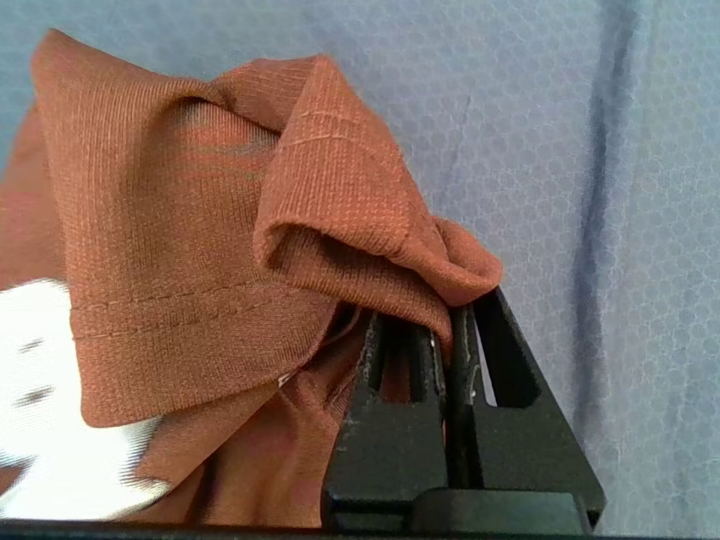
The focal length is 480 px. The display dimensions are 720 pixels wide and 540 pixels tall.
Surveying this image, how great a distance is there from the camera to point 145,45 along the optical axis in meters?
0.19

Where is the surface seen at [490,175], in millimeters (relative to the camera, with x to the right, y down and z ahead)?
(53, -38, 192)

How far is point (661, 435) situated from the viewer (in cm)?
17.7

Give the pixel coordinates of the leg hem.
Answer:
(375, 247)

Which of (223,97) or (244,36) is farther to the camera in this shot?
(244,36)

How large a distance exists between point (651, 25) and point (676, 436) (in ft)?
0.61

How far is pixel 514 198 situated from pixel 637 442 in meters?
0.11

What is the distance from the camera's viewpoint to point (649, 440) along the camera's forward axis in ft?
0.58

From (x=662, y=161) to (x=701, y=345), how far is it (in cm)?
8.1

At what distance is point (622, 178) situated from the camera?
19.7cm

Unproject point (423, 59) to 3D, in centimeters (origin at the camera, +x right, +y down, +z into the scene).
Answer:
(2.7, -8.9, 20.2)

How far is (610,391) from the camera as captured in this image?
0.585ft

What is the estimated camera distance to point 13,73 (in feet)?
0.59

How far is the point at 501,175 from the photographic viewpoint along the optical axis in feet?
0.63

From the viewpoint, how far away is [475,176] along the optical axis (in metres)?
0.19
